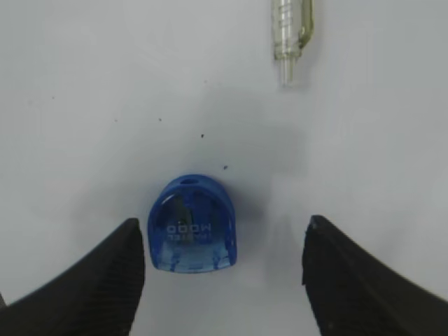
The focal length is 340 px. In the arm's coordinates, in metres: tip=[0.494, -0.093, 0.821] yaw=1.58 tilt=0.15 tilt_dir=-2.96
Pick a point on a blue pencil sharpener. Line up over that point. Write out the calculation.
Blue pencil sharpener: at (194, 227)
Spot straight below the gripper: (222, 205)
Offset right in the picture ≈ -0.012 m
Offset up in the picture ≈ -0.009 m
Picture right, in the arm's axes = (cos(yaw), sin(yaw)) = (cos(1.58), sin(1.58)) = (-0.009, 1.000)
Picture up, in the arm's axes = (-sin(yaw), cos(yaw)) = (-1.000, -0.009)
Move = offset right · picture right + offset up · picture up = -0.012 · (-0.009, 1.000) + (-0.009) · (-1.000, -0.009) = (0.009, -0.012) m
Target = tip + move = (0.494, -0.093) + (0.009, -0.012) = (0.503, -0.105) m
Length of the move = √(0.009² + (-0.012)²) = 0.015 m
Already lined up (within 0.02 m)? 0.015 < 0.02, so yes
